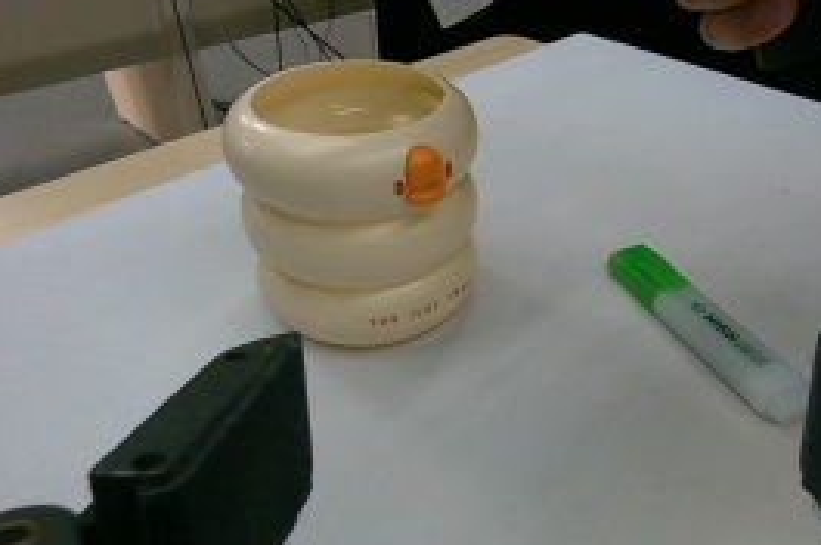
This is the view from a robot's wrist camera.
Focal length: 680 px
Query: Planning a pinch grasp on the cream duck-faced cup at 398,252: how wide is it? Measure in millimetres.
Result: My estimate is 95 mm.
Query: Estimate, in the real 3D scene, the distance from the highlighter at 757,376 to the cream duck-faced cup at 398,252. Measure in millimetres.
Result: Just about 155 mm.
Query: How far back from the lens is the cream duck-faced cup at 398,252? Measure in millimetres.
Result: I'd estimate 269 mm.
